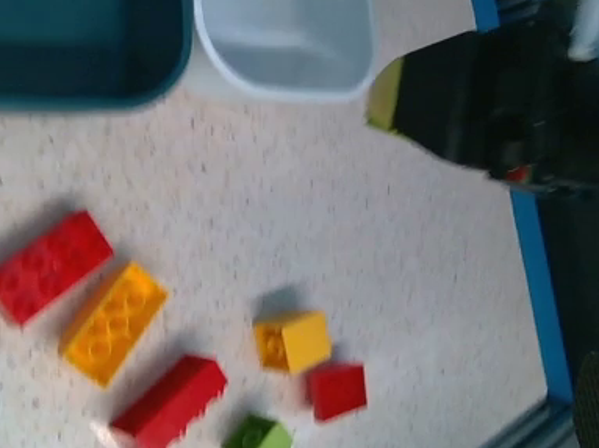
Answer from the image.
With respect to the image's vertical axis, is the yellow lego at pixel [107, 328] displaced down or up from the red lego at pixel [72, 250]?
Down.

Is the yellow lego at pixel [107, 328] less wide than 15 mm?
No.

